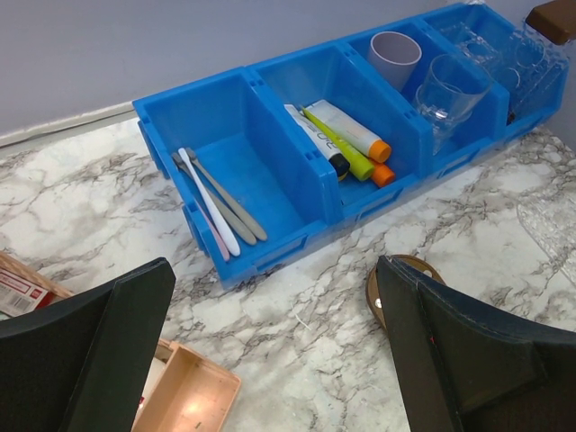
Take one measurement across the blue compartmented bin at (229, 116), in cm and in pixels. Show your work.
Physical size ≈ 24.8 cm
Edge pixels: (326, 43), (395, 201)
Size in the image = sqrt((395 - 326)^2 + (201 - 43)^2) = 172 px
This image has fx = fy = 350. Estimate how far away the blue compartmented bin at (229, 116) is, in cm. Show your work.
Distance = focal length * physical size / size in the image = 350 * 24.8 / 172 = 50.5 cm
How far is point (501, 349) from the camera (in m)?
0.064
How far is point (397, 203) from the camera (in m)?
0.518
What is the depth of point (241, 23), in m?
0.566
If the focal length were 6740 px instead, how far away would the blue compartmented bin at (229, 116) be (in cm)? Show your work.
Distance = focal length * physical size / size in the image = 6740 * 24.8 / 172 = 971.8 cm
